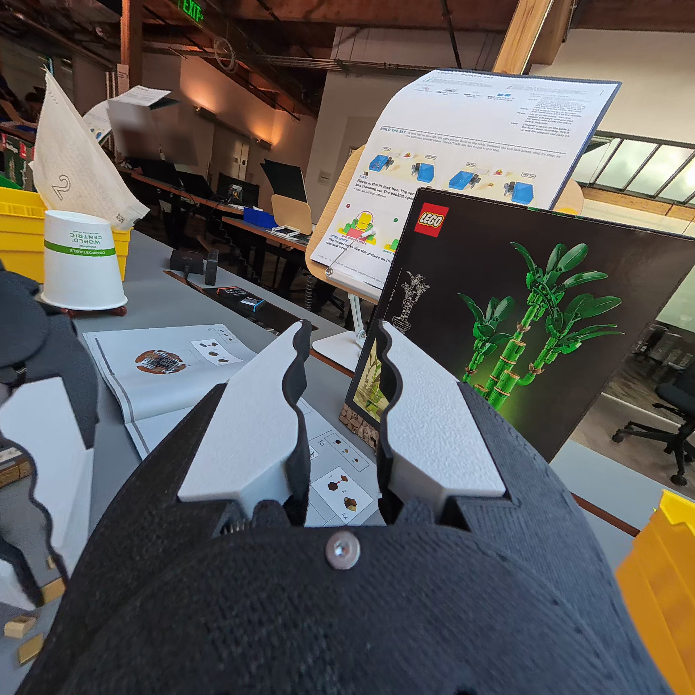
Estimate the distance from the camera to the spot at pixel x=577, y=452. Roughly 45.0 centimetres
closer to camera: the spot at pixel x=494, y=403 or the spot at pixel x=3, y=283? The spot at pixel x=3, y=283
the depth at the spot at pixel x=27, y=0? Roughly 446.6 centimetres
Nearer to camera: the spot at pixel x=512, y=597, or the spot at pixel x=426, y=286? The spot at pixel x=512, y=597
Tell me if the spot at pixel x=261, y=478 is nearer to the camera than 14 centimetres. Yes
